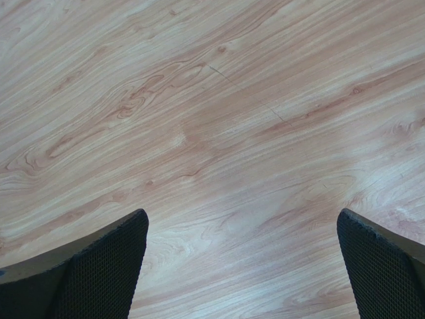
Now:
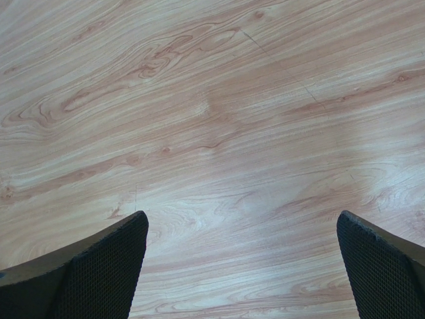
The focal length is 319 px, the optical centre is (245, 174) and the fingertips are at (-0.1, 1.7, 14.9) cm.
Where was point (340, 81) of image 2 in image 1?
[302, 100]
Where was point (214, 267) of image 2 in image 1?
[207, 291]
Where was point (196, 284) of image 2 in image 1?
[191, 310]
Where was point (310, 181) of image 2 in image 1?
[287, 195]
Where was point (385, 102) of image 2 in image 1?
[345, 114]
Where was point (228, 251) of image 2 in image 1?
[219, 273]
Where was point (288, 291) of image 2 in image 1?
[281, 305]
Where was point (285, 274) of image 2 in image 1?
[275, 289]
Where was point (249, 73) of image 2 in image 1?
[219, 103]
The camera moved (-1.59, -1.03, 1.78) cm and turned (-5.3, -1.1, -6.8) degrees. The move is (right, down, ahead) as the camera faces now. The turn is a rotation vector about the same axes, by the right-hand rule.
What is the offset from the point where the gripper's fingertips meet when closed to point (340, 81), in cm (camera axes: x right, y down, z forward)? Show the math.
Same point in image 1: (302, 100)
Lens distortion: small
With the camera's turn undone = (302, 100) rotated by (5.3, 1.1, 6.8) degrees = (320, 76)
Shift in x = 320 − 340 = -20 px
Pixels from centre = 320 − 245 = 75 px
Depth = (focal length × move right − pixels from centre × move ahead) ÷ shift = (319 × (-1.59) − 75 × 1.78) ÷ (-20) = (-507.21 − 133.5) ÷ (-20) = -640.71 ÷ (-20) = 32.0 cm
Right of the camera = (x − centre x) × depth ÷ focal length = (340 − 245) × 32.0 ÷ 319 = 9.5 cm
Down from the camera = (y − centre y) × depth ÷ focal length = (81 − 174) × 32.0 ÷ 319 = -9.3 cm
Offset = (right, down, depth) − fingertips = (9.5, -9.3, 32.0) − (-0.1, 1.7, 14.9) = (9.6, -11.0, 17.1) cm
Would closing now pinch that exact spot? no
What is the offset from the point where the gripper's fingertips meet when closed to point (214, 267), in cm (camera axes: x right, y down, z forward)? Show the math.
Same point in image 1: (207, 291)
Lens distortion: small
With the camera's turn undone = (207, 291) rotated by (5.3, 1.1, 6.8) degrees = (203, 254)
Shift in y = 254 − 267 = -13 px
Pixels from centre = 254 − 174 = 80 px
Depth = (focal length × move down − pixels from centre × move ahead) ÷ shift = (319 × (-1.03) − 80 × 1.78) ÷ (-13) = (-328.57 − 142.4) ÷ (-13) = -470.97 ÷ (-13) = 36.2 cm
Right of the camera = (x − centre x) × depth ÷ focal length = (214 − 245) × 36.2 ÷ 319 = -3.5 cm
Down from the camera = (y − centre y) × depth ÷ focal length = (267 − 174) × 36.2 ÷ 319 = 10.6 cm
Offset = (right, down, depth) − fingertips = (-3.5, 10.6, 36.2) − (-0.1, 1.7, 14.9) = (-3.4, 8.9, 21.3) cm
Would closing now pinch that exact spot? no
